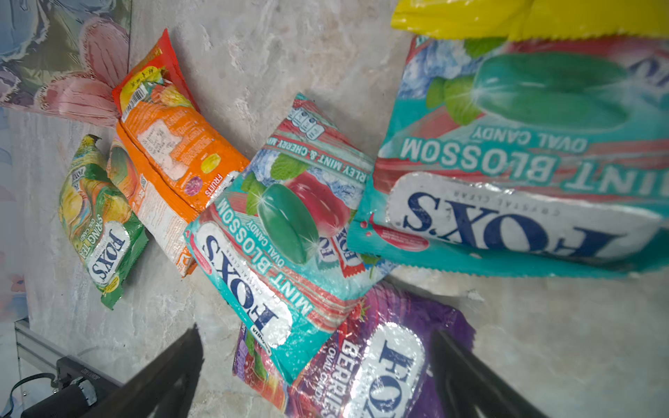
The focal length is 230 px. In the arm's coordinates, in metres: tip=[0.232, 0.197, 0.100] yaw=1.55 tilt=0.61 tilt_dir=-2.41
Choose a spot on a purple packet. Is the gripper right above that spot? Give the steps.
Purple packet: at (368, 375)
Where the gripper would land: (350, 295)
Error right in the image ≈ 0.008 m
Error up in the image ≈ -0.050 m
Image right, in the arm's axes = (cos(yaw), sin(yaw)) = (cos(1.55), sin(1.55)) = (0.021, 1.000)
Image up, in the arm's axes = (-sin(yaw), cos(yaw)) = (-1.000, 0.021)
Move = error right × image right + error up × image up = 0.008 × (0.021, 1.000) + (-0.050) × (-1.000, 0.021) = (0.050, 0.007) m
New position = tip + move = (0.232, 0.197) + (0.050, 0.007) = (0.282, 0.204) m
Length of the move = √(0.050² + 0.007²) = 0.050 m
Lined up (within 0.02 m)? 0.050 ≥ 0.02, so no
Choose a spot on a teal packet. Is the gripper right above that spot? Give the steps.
Teal packet: at (521, 166)
Where the gripper would land: (350, 295)
Error right in the image ≈ 0.076 m
Error up in the image ≈ 0.068 m
Image right, in the arm's axes = (cos(yaw), sin(yaw)) = (cos(1.55), sin(1.55)) = (0.021, 1.000)
Image up, in the arm's axes = (-sin(yaw), cos(yaw)) = (-1.000, 0.021)
Move = error right × image right + error up × image up = 0.076 × (0.021, 1.000) + 0.068 × (-1.000, 0.021) = (-0.066, 0.077) m
New position = tip + move = (0.232, 0.197) + (-0.066, 0.077) = (0.166, 0.274) m
Length of the move = √((-0.066)² + 0.077²) = 0.101 m
Lined up (within 0.02 m)? 0.101 ≥ 0.02, so no
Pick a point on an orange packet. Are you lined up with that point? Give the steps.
Orange packet: at (189, 154)
Where the gripper would land: (350, 295)
Error right in the image ≈ -0.138 m
Error up in the image ≈ 0.090 m
Image right, in the arm's axes = (cos(yaw), sin(yaw)) = (cos(1.55), sin(1.55)) = (0.021, 1.000)
Image up, in the arm's axes = (-sin(yaw), cos(yaw)) = (-1.000, 0.021)
Move = error right × image right + error up × image up = -0.138 × (0.021, 1.000) + 0.090 × (-1.000, 0.021) = (-0.093, -0.136) m
New position = tip + move = (0.232, 0.197) + (-0.093, -0.136) = (0.139, 0.061) m
Length of the move = √((-0.093)² + (-0.136)²) = 0.165 m
Lined up (within 0.02 m)? 0.165 ≥ 0.02, so no
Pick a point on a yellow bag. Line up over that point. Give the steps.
Yellow bag: at (444, 19)
Where the gripper would land: (350, 295)
Error right in the image ≈ 0.047 m
Error up in the image ≈ 0.128 m
Image right, in the arm's axes = (cos(yaw), sin(yaw)) = (cos(1.55), sin(1.55)) = (0.021, 1.000)
Image up, in the arm's axes = (-sin(yaw), cos(yaw)) = (-1.000, 0.021)
Move = error right × image right + error up × image up = 0.047 × (0.021, 1.000) + 0.128 × (-1.000, 0.021) = (-0.127, 0.050) m
New position = tip + move = (0.232, 0.197) + (-0.127, 0.050) = (0.105, 0.247) m
Length of the move = √((-0.127)² + 0.050²) = 0.136 m
Already lined up (within 0.02 m)? 0.136 ≥ 0.02, so no
